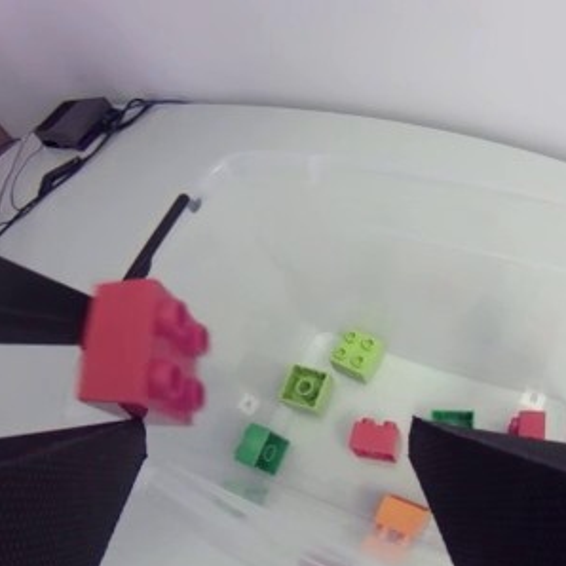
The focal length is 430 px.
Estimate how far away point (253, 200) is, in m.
0.258
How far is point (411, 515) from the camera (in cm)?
24.4
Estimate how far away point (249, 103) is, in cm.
62.4
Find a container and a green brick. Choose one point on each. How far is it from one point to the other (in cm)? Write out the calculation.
Container: at (534, 295), depth ≈ 19.1 cm
Green brick: at (358, 356), depth ≈ 32.2 cm
Offset in the image plane ≈ 8.1 cm
Depth offset = 32.2 − 19.1 = 13.1 cm
Distance = √(offset in the image plane² + depth offset²) = √(8.1² + 13.1²) = 15.4 cm
